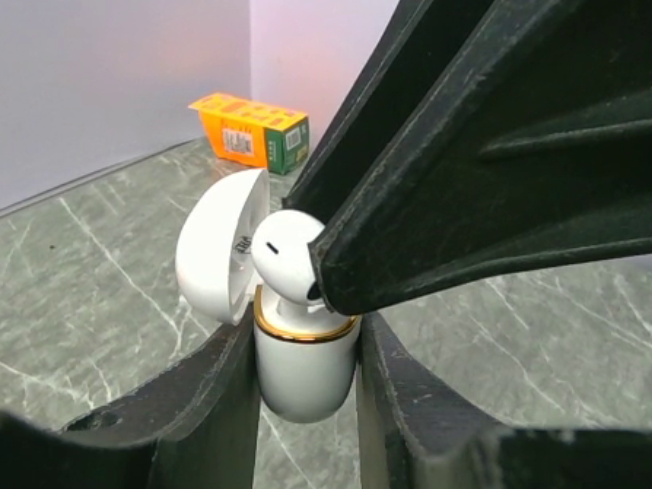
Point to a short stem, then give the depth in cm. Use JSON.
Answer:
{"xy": [296, 313], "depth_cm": 11.4}

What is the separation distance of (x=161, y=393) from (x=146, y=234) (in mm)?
607

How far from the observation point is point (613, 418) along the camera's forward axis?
0.470m

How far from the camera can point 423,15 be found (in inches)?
4.24

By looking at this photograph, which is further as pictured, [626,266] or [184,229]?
[626,266]

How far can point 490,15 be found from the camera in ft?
0.289

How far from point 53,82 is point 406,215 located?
2.395 ft

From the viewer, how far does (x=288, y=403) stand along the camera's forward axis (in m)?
0.122

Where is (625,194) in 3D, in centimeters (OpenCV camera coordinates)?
(5.5, -0.9, 10.4)

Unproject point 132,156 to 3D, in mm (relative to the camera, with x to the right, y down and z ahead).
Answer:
(-282, -127, 837)

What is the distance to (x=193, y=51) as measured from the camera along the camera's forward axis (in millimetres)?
849

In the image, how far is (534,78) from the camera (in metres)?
0.087

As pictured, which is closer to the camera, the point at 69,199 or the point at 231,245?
the point at 231,245

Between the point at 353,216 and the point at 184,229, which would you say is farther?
the point at 184,229

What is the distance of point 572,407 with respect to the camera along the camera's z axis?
47.7cm

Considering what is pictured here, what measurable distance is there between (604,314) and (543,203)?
0.551 m

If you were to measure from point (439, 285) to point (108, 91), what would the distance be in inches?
30.09

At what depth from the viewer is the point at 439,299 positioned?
0.592 metres
